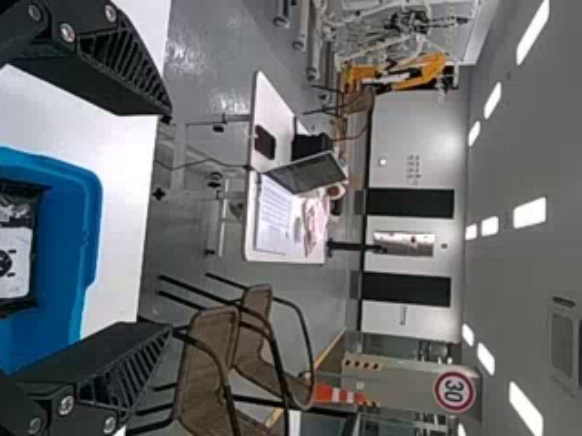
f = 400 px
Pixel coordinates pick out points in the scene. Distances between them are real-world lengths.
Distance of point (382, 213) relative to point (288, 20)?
Approx. 5171mm
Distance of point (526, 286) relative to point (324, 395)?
Approx. 2623mm
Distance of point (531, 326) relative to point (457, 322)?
Approx. 3663mm
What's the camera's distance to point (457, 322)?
Approx. 7596mm
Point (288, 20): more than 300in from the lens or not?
No
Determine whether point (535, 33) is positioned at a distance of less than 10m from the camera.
Yes
